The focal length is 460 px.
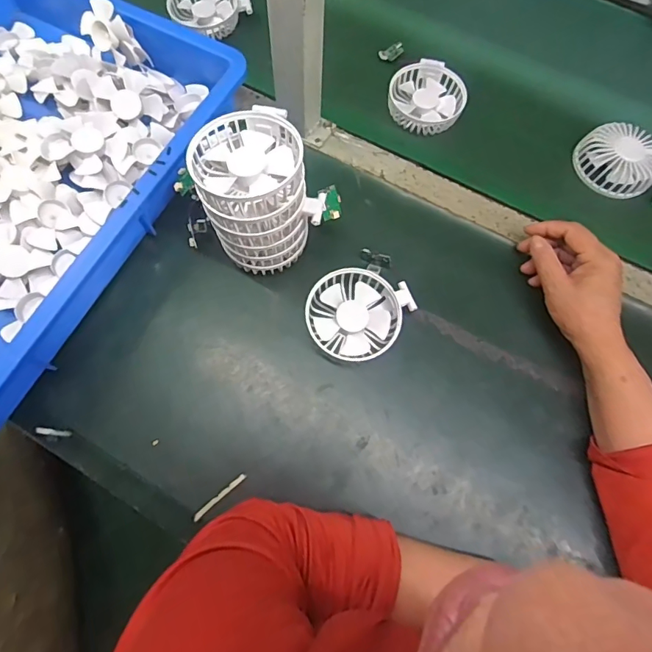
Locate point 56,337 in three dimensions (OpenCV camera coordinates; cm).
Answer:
(-24.3, 0.7, 40.8)

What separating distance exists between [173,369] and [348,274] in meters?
0.20

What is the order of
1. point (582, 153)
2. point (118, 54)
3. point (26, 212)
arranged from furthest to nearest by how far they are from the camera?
point (582, 153), point (118, 54), point (26, 212)

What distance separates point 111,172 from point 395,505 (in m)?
0.41

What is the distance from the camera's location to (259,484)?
427 millimetres

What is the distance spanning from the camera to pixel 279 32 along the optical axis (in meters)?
0.38

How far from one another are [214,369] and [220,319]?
4.9 cm

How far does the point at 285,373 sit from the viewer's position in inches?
17.76

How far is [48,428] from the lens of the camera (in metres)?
0.42

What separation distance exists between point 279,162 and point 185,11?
13.78 inches

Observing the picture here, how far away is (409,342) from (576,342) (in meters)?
0.15

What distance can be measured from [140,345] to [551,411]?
400 millimetres

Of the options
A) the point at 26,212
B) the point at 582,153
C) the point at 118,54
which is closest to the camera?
the point at 26,212

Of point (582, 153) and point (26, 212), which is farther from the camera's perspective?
point (582, 153)

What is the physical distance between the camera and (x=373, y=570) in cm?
35.9

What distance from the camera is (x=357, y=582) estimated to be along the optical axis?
35.3 centimetres

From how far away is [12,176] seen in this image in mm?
426

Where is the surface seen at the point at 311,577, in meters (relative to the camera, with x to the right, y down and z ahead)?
(-0.012, 0.168, 0.343)

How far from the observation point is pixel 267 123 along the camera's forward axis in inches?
14.14

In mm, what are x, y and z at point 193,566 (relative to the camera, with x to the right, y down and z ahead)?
(-79, 137, 290)

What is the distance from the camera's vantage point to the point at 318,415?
0.44 meters

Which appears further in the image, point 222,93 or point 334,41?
point 334,41
